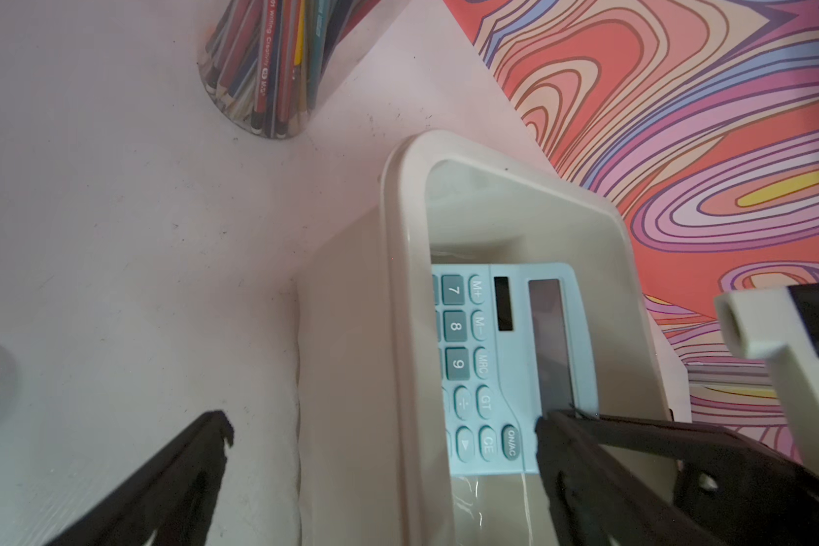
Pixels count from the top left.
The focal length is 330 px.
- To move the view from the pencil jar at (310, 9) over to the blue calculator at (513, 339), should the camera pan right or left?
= right
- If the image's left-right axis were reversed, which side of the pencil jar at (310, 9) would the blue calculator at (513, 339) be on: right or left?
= left
